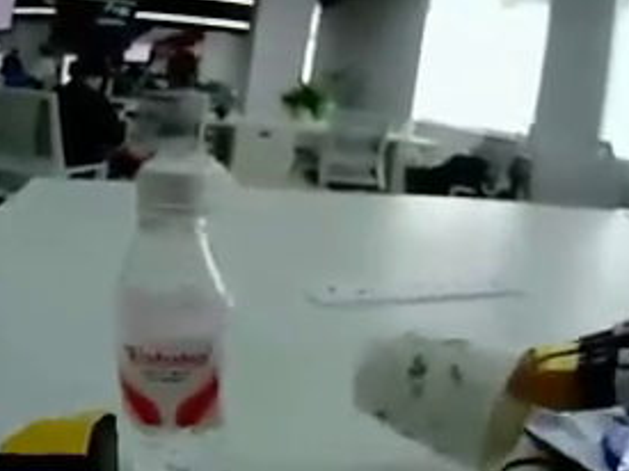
### how far is pixel (392, 232) from pixel (316, 101) in real life
Use m. Answer in a sentence.
From pixel (316, 101) to pixel (392, 232) it is 3.01 m.

### Range to pixel (392, 232), in m? Answer in a sentence.
Relative to the camera, pixel (392, 232) sits at a depth of 0.83 m.

### From where the camera is, is pixel (316, 101) the more distant one compared to pixel (568, 88)?
yes

### what depth is pixel (298, 430) at
Use m. Answer in a sentence.
The range from the camera to pixel (298, 430) is 0.31 m.

### How far back from the lens is pixel (502, 152), in m? Answer in a sentence.
The distance between the camera and pixel (502, 152) comes out to 2.92 m.

### Which is the more distant of pixel (577, 451) and pixel (296, 90)? Answer in a sentence.
Of pixel (577, 451) and pixel (296, 90), the more distant from the viewpoint is pixel (296, 90).

### Tell me the distance between pixel (502, 152) and pixel (298, 430). Use m. Answer in a sentence.
A string stretched from pixel (502, 152) to pixel (298, 430) would measure 2.95 m.

### distance pixel (568, 88) and pixel (577, 451)
Use m. Answer in a sentence.
The vector from pixel (568, 88) to pixel (577, 451) has a length of 3.19 m.

